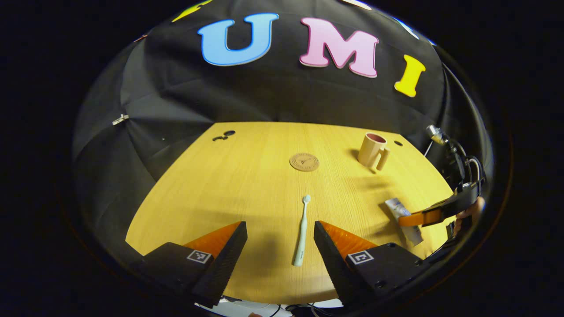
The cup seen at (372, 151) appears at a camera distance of 36 centimetres.
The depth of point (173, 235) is 19 centimetres.
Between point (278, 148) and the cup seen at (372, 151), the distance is 31 centimetres.
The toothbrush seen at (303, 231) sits 23 centimetres from the camera.
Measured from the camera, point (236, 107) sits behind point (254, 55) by 21 centimetres.
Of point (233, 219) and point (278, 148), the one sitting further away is point (278, 148).
